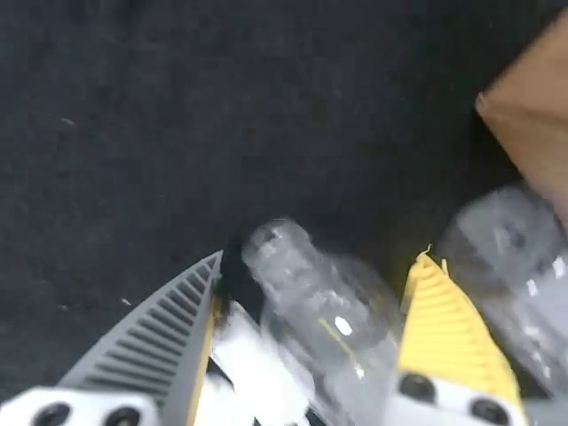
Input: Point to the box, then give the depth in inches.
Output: x=532, y=106, 4.1 inches
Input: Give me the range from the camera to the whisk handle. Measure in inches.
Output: Not in view
